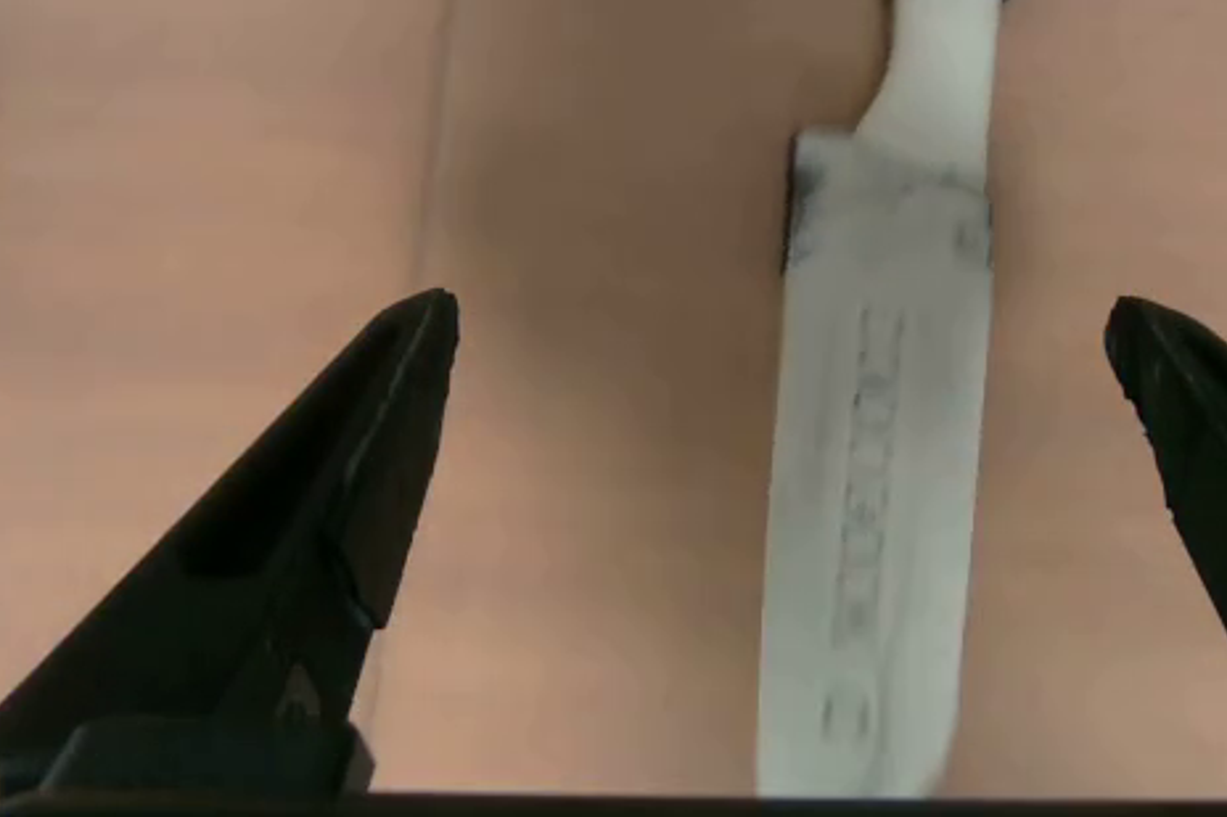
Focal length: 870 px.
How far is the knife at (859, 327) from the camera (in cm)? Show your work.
True span ≈ 4.7 cm
Edges: (783, 322), (988, 337)
Span in the image = sqrt((988 - 783)^2 + (337 - 322)^2) = 206 px
Depth = focal length * true span / span in the image = 870 * 4.7 / 206 = 19.8 cm
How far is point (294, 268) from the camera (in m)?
0.213
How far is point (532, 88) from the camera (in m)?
0.219
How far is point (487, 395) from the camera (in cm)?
20.6
